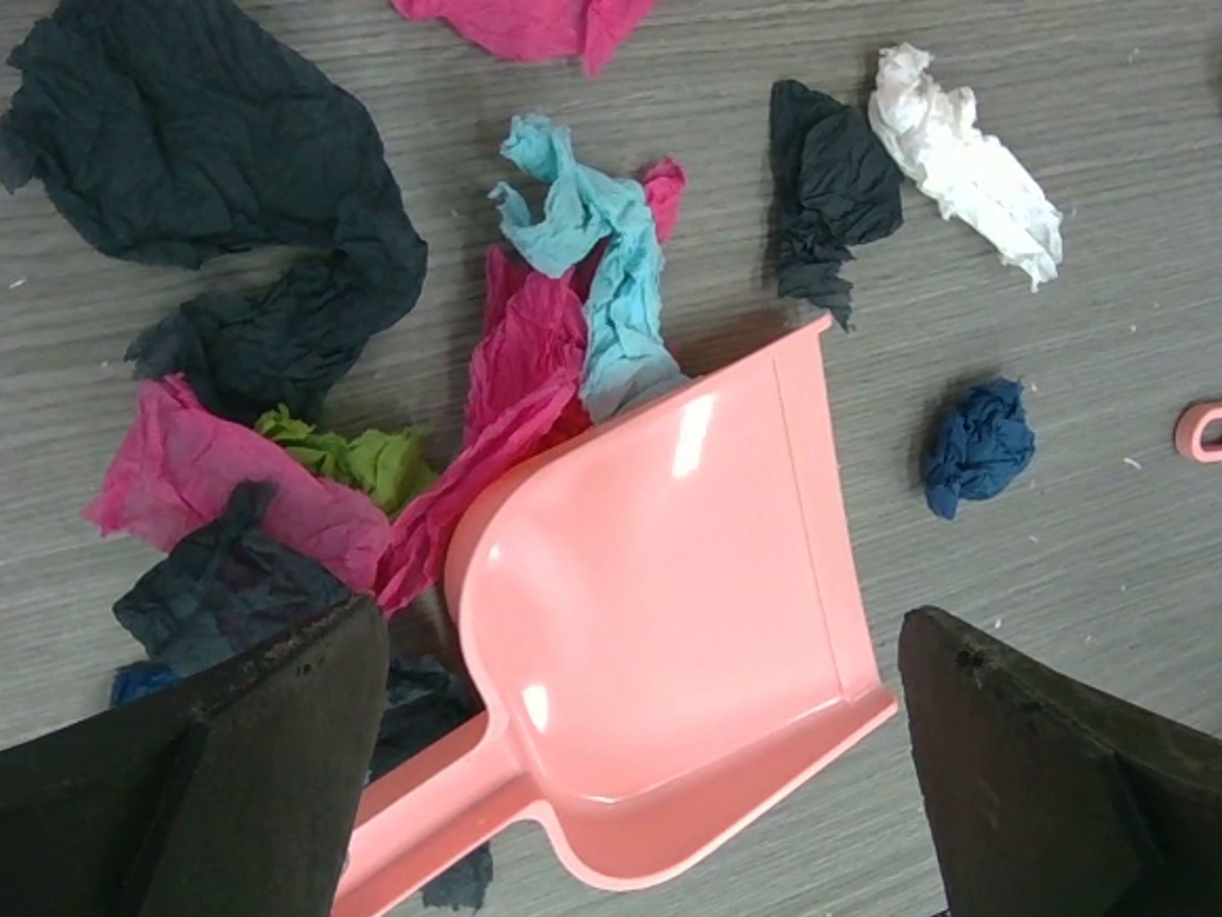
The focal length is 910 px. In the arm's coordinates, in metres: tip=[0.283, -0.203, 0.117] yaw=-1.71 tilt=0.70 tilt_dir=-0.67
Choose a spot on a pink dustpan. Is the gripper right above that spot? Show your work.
Pink dustpan: pixel (668, 612)
Going straight down, the gripper lands at: (530, 515)
Offset right in the picture ≈ 0.051 m
Offset up in the picture ≈ -0.045 m
Picture right, in the arm's axes = (cos(yaw), sin(yaw)) = (cos(-1.71), sin(-1.71)) = (-0.139, -0.990)
Picture up, in the arm's axes = (-sin(yaw), cos(yaw)) = (0.990, -0.139)
Move = offset right × picture right + offset up × picture up = 0.051 × (-0.139, -0.990) + (-0.045) × (0.990, -0.139) = (-0.052, -0.044) m
New position = tip + move = (0.283, -0.203) + (-0.052, -0.044) = (0.231, -0.247) m
Length of the move = √((-0.052)² + (-0.044)²) = 0.068 m
Lined up (within 0.02 m)? 0.068 ≥ 0.02, so no
